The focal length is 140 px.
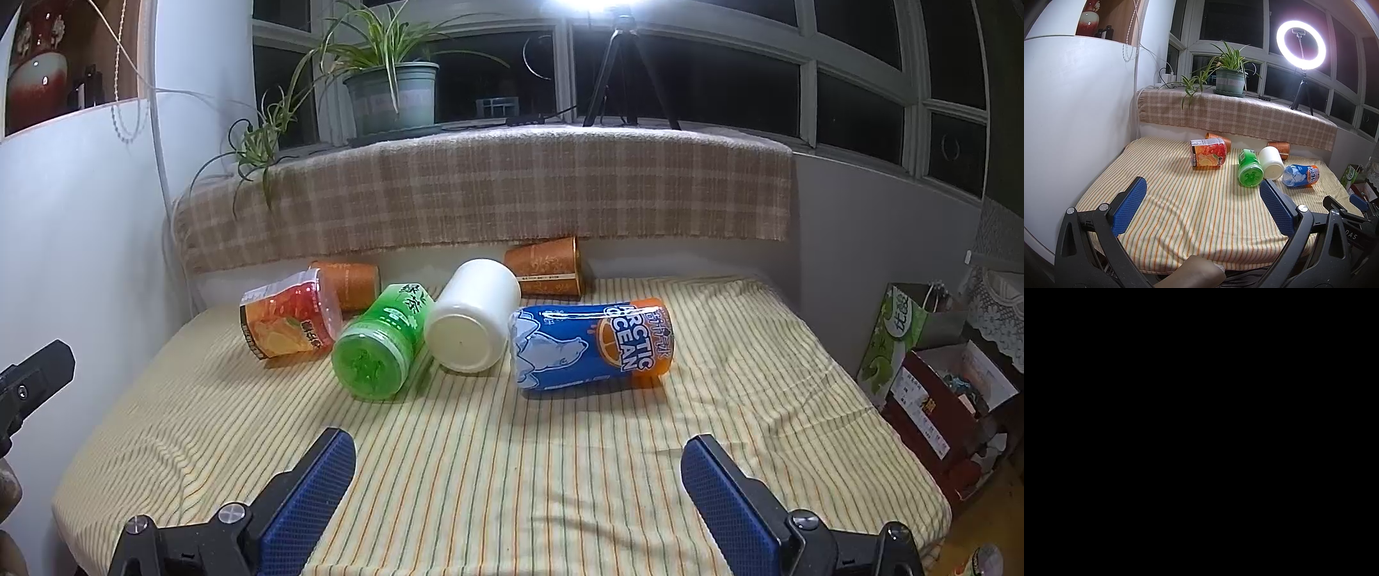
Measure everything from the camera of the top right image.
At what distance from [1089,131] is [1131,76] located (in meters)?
0.285

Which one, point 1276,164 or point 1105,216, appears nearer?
point 1105,216

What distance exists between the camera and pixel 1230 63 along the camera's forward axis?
503 mm

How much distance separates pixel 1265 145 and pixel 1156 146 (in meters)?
0.428

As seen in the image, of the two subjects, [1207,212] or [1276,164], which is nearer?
[1207,212]

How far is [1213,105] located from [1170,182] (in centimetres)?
30.3

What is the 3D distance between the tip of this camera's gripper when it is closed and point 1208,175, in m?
0.249

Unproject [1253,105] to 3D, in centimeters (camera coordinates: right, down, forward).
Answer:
(18.7, -12.5, 45.9)

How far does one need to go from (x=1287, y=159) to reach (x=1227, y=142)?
272 millimetres

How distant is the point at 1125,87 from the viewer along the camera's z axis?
1.438ft

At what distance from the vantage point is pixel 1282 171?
13.30 inches

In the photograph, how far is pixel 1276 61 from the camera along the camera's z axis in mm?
952

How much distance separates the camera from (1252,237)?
195mm

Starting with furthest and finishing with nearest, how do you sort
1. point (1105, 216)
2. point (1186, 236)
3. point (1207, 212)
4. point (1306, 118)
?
point (1306, 118) → point (1207, 212) → point (1186, 236) → point (1105, 216)

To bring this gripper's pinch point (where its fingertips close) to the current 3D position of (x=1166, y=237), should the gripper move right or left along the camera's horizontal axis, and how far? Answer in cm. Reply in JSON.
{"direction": "left", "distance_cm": 6.1}

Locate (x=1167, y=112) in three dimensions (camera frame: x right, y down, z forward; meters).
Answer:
(-0.132, -0.108, 0.514)

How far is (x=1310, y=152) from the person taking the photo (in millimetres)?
485

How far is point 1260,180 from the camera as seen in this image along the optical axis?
320 millimetres

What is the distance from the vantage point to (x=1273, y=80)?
105.9 cm

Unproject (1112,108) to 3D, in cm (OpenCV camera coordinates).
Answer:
(-31.2, -11.2, 39.3)

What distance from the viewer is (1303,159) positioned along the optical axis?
1.553ft

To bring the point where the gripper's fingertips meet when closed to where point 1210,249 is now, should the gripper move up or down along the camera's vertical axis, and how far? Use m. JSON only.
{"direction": "down", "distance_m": 0.147}

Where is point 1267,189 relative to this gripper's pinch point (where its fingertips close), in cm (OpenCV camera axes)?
(5.0, 0.2, -4.0)

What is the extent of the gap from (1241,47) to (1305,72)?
75.6 centimetres

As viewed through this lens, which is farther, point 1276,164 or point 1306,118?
point 1306,118

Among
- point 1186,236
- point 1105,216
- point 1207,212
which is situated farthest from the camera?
point 1207,212
